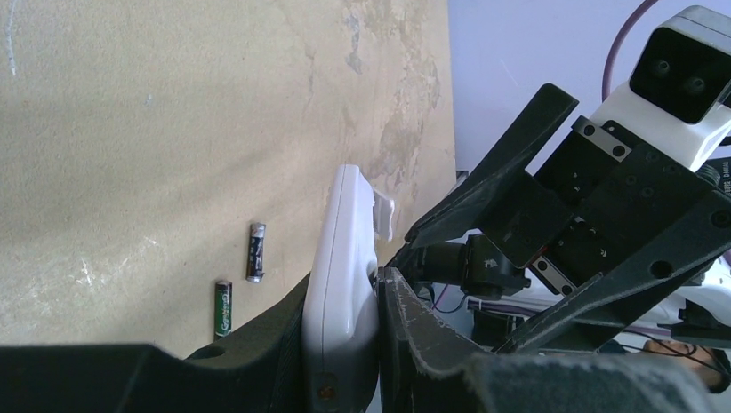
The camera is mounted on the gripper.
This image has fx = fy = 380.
Compare the spot at pixel <260, 154> with the spot at pixel <75, 213>: which one is closer to the camera? Reply in plain English.
=> Should be the spot at pixel <75, 213>.
In this image, which is closer: the spot at pixel <526, 138> or the spot at pixel <247, 220>? Reply in plain English.
=> That would be the spot at pixel <526, 138>.
Compare the spot at pixel <283, 324> with the spot at pixel <562, 18>: which one is closer to the camera? Reply in plain English.
=> The spot at pixel <283, 324> sits closer.
need distance the spot at pixel <283, 324> to the spot at pixel <497, 173>
Measure in inches. Reply in plain English.
=> Around 6.3 inches, point to point.
What's the distance to the spot at pixel <497, 173> from the camera position, in inches? Reply in plain English.
=> It's roughly 8.3 inches from the lens.
